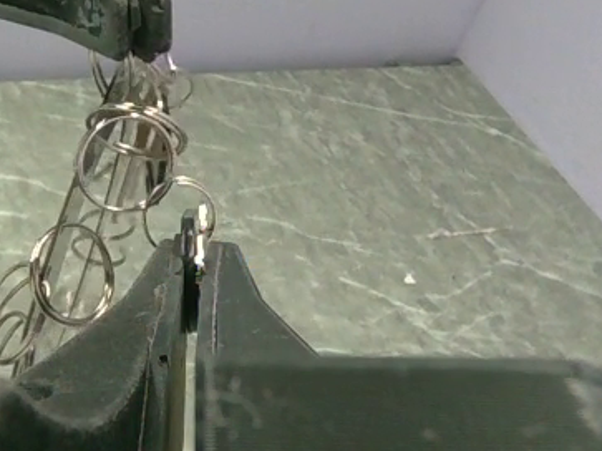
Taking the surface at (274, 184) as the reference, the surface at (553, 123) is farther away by 15.3 cm.
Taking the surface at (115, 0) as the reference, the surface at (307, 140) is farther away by 65.3 cm.
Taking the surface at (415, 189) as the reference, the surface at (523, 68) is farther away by 13.1 cm.
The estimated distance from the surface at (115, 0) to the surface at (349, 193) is 61.5 cm.
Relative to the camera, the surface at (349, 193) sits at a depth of 74.7 cm.
